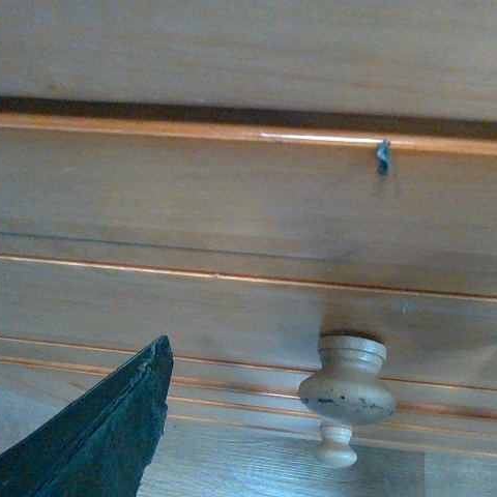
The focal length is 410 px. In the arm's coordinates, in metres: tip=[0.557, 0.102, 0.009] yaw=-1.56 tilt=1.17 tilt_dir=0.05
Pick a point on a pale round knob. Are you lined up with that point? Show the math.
Pale round knob: at (346, 385)
Spot straight below the gripper: (333, 346)
Gap right in the picture ≈ 0.003 m
Gap up in the picture ≈ -0.010 m
Picture right, in the arm's axes = (cos(yaw), sin(yaw)) = (cos(-1.56), sin(-1.56)) = (0.011, -1.000)
Picture up, in the arm's axes = (-sin(yaw), cos(yaw)) = (1.000, 0.011)
Move = gap right × picture right + gap up × picture up = 0.003 × (0.011, -1.000) + (-0.010) × (1.000, 0.011) = (-0.010, -0.003) m
Goal = tip + move = (0.557, 0.102) + (-0.010, -0.003) = (0.547, 0.099) m
Distance to move = √((-0.010)² + (-0.003)²) = 0.010 m
Lined up (within 0.02 m)? 0.010 < 0.02, so yes
